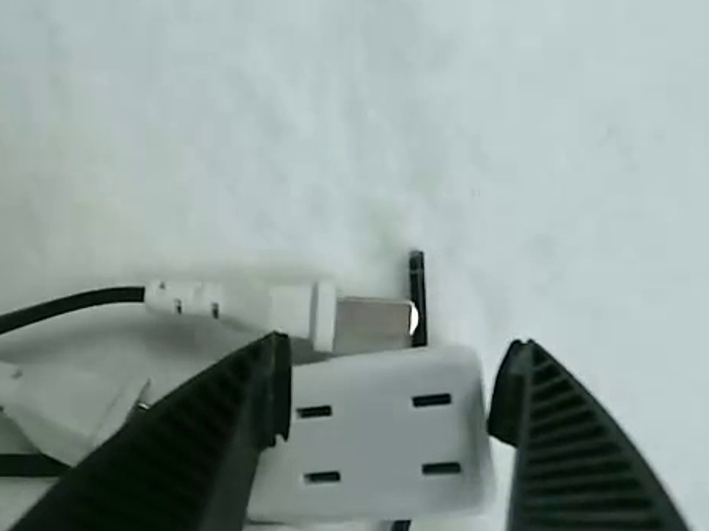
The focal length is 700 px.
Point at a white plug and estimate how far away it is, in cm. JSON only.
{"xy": [65, 409], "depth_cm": 14.1}
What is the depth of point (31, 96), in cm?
15.7
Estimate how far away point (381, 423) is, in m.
0.128
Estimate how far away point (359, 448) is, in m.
0.129
